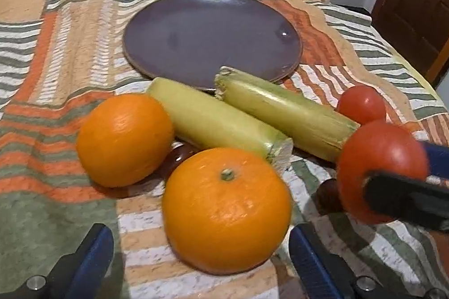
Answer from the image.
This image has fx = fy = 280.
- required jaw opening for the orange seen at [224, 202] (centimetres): 6.2
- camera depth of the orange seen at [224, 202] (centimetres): 11.9
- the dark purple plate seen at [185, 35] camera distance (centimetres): 27.7
